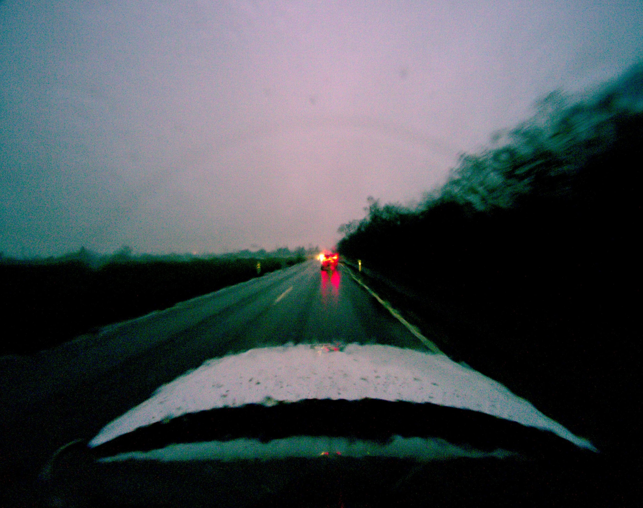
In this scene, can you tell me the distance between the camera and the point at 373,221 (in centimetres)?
3125

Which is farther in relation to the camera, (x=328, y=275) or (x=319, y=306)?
(x=328, y=275)

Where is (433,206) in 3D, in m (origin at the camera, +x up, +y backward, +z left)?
(3.48, -18.25, -8.13)

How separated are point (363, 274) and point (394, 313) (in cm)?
1084

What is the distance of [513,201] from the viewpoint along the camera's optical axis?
33.1ft

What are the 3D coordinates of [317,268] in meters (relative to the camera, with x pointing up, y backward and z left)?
(-1.57, -23.91, 0.85)

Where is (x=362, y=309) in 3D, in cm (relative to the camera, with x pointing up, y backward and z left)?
(-151, -648, -99)

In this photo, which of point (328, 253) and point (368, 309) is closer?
point (368, 309)

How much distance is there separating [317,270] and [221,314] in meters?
17.4

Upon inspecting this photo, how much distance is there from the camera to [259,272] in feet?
68.1

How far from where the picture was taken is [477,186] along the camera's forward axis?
446 inches

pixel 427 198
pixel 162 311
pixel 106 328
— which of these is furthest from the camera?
pixel 427 198

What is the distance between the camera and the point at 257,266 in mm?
20741

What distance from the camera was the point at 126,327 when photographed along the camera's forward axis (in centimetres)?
597

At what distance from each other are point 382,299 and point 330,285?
1607 centimetres

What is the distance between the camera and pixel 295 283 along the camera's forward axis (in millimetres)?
11324

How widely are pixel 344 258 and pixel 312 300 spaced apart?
1622 cm

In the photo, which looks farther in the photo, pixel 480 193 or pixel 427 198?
pixel 427 198

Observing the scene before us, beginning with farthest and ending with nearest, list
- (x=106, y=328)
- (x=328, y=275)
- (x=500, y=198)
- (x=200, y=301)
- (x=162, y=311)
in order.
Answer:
(x=328, y=275) > (x=500, y=198) > (x=200, y=301) > (x=162, y=311) > (x=106, y=328)

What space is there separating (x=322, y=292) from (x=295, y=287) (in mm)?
2211

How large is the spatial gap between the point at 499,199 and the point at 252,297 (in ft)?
37.7

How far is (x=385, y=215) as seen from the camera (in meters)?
30.0

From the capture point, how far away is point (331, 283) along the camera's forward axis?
2381 cm
